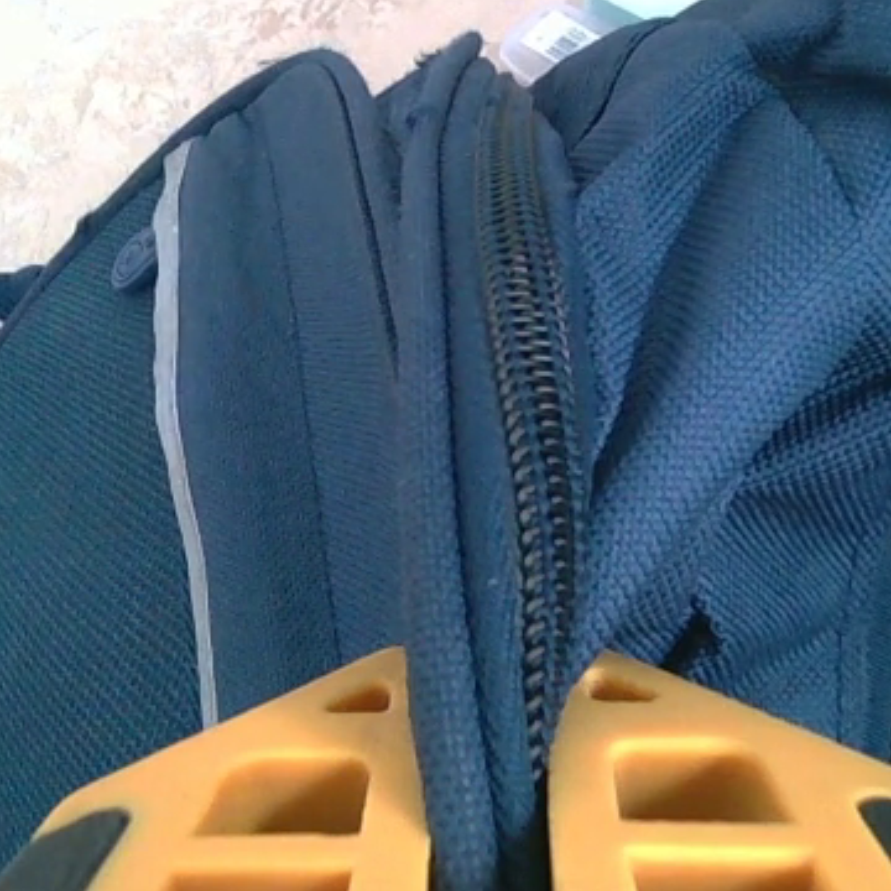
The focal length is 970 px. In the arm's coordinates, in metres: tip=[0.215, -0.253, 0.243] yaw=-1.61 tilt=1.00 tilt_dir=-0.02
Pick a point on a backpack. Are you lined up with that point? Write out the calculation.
Backpack: at (761, 318)
Going straight down, the gripper lands at: (496, 701)
Gap right in the picture ≈ 0.028 m
Gap up in the picture ≈ 0.035 m
Picture right, in the arm's axes = (cos(yaw), sin(yaw)) = (cos(-1.61), sin(-1.61)) = (-0.039, -0.999)
Picture up, in the arm's axes = (-sin(yaw), cos(yaw)) = (0.999, -0.039)
Move = gap right × picture right + gap up × picture up = 0.028 × (-0.039, -0.999) + 0.035 × (0.999, -0.039) = (0.034, -0.029) m
Target = tip + move = (0.215, -0.253) + (0.034, -0.029) = (0.249, -0.282) m
Length of the move = √(0.034² + (-0.029)²) = 0.045 m
Lined up (within 0.02 m)? 0.045 ≥ 0.02, so no
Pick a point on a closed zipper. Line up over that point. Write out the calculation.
Closed zipper: at (538, 419)
Going straight down, the gripper lands at: (496, 701)
Gap right in the picture ≈ 0.004 m
Gap up in the picture ≈ 0.018 m
Picture right, in the arm's axes = (cos(yaw), sin(yaw)) = (cos(-1.61), sin(-1.61)) = (-0.039, -0.999)
Picture up, in the arm's axes = (-sin(yaw), cos(yaw)) = (0.999, -0.039)
Move = gap right × picture right + gap up × picture up = 0.004 × (-0.039, -0.999) + 0.018 × (0.999, -0.039) = (0.018, -0.005) m
Target = tip + move = (0.215, -0.253) + (0.018, -0.005) = (0.233, -0.258) m
Length of the move = √(0.018² + (-0.005)²) = 0.019 m
Already lined up (within 0.02 m)? 0.019 < 0.02, so yes
